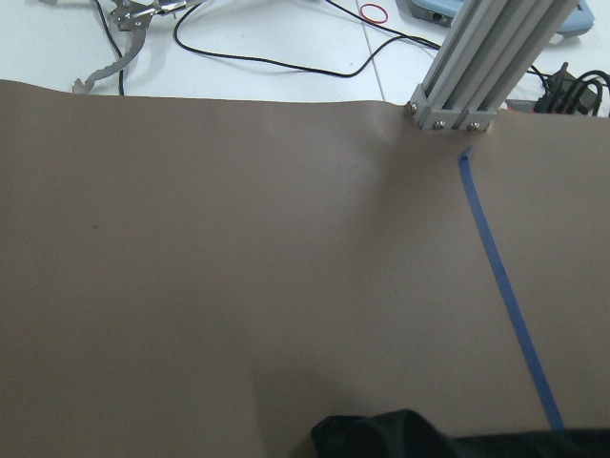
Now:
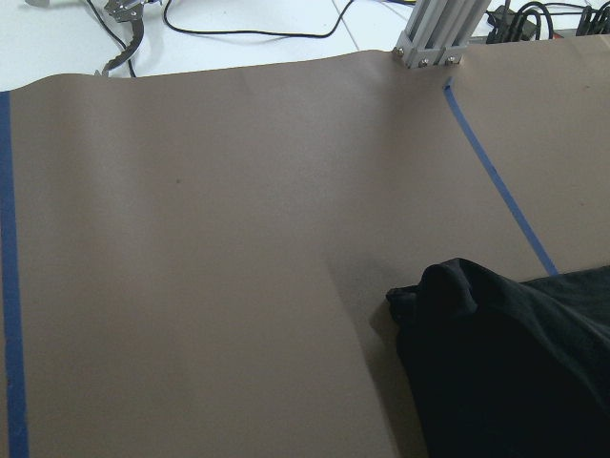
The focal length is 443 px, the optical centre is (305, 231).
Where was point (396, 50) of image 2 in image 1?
[410, 105]
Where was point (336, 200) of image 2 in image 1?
[286, 282]
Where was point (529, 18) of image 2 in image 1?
[591, 87]
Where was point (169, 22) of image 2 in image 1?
[178, 38]
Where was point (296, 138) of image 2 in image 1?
[258, 195]
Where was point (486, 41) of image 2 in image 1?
[533, 107]
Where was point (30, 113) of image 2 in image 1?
out of view
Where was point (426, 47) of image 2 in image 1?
[444, 107]
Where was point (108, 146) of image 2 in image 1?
[25, 170]
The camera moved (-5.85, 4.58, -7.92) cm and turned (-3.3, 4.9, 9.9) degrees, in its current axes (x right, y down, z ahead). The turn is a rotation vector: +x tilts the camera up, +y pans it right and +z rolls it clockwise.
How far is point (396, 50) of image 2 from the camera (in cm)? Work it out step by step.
In image 1: (410, 105)
Lens distortion: small
Corrected for the turn = (410, 105) rotated by (3.3, -4.9, -9.9) degrees = (347, 66)
Shift in x = 347 - 396 = -49 px
Pixels from centre = 347 - 305 = 42 px
Depth = (focal length * move right - pixels from centre * move ahead) / shift = (443 * (-5.85) - 42 * (-7.92)) / (-49) = (-2591.55 - (-332.64)) / (-49) = -2258.91 / (-49) = 46.1 cm
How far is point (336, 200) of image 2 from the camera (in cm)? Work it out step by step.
In image 1: (286, 282)
Lens distortion: small
Corrected for the turn = (286, 282) rotated by (3.3, -4.9, -9.9) degrees = (255, 262)
Shift in x = 255 - 336 = -81 px
Pixels from centre = 255 - 305 = -50 px
Depth = (focal length * move right - pixels from centre * move ahead) / shift = (443 * (-5.85) - (-50) * (-7.92)) / (-81) = (-2591.55 - 396) / (-81) = -2987.55 / (-81) = 36.9 cm
